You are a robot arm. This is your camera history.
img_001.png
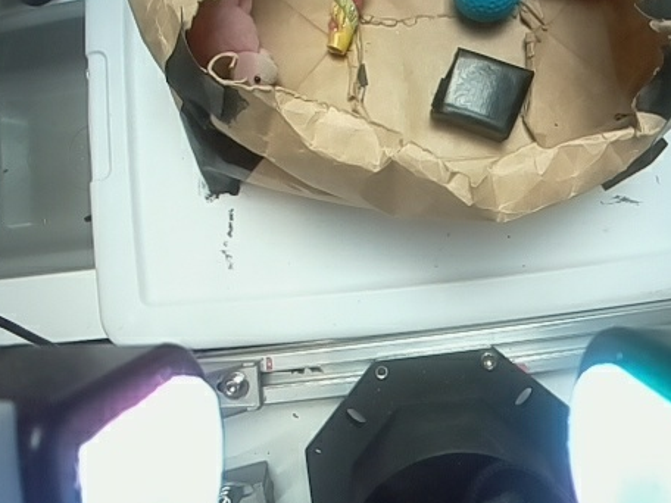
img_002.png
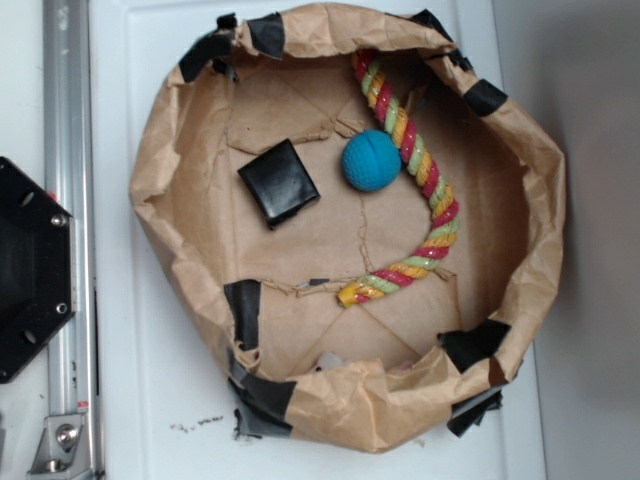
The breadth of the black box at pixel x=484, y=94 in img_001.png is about forty-seven millimetres.
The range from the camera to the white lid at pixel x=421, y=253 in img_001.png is two hundred eighty-nine millimetres.
